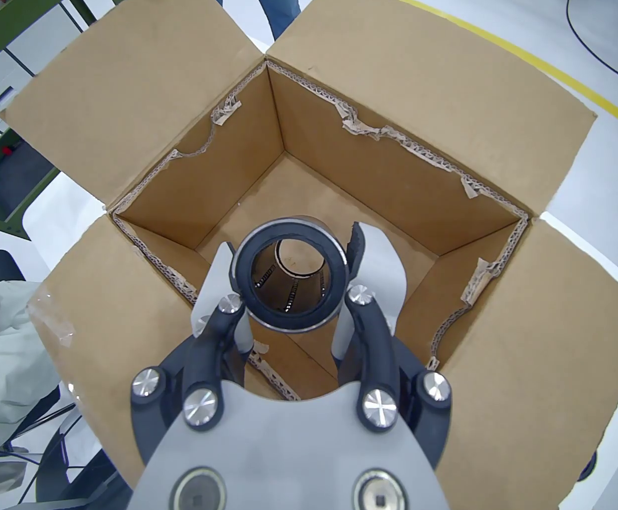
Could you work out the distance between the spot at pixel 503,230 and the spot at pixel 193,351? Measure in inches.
Roughly 10.0 inches in a straight line.
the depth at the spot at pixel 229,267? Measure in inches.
Its depth is about 4.0 inches.
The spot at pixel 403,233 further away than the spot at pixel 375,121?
yes
